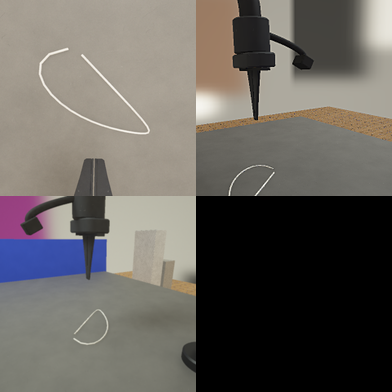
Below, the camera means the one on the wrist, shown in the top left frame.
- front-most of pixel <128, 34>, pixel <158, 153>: pixel <128, 34>
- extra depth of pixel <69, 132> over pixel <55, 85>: 4.1 centimetres
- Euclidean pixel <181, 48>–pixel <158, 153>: 19.1 centimetres
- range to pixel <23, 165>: 33.7 centimetres
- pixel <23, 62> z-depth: 24.6 centimetres
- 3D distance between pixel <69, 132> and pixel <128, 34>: 17.5 centimetres
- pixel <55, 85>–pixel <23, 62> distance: 5.1 centimetres
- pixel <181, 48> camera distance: 24.3 centimetres
